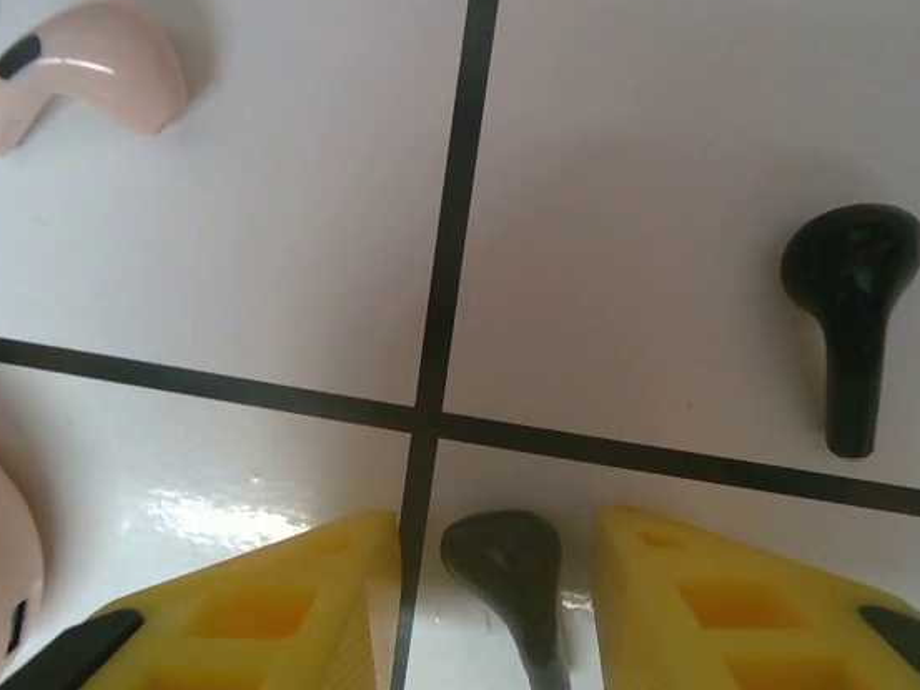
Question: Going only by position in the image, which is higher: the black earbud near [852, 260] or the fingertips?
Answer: The black earbud near [852, 260]

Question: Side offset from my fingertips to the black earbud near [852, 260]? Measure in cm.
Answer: Right 4.2 cm

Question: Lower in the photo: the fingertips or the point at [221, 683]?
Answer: The point at [221, 683]

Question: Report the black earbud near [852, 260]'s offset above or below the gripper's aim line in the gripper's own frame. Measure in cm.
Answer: Up 4.2 cm

